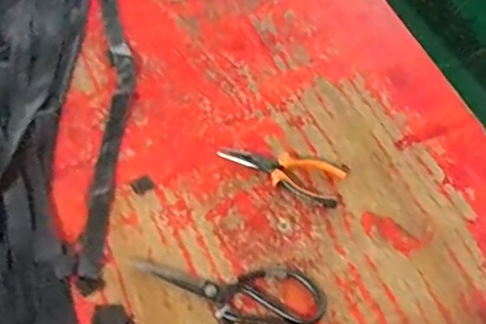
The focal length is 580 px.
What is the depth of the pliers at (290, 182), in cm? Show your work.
Opposite edges: (216, 152), (338, 196)
Physical size across the view ≈ 16.6 cm
Size in the image = √((338 - 216)² + (196 - 152)²) = 130 px
Distance from the camera = focal length × physical size / size in the image = 580 × 16.6 / 130 = 74.1 cm
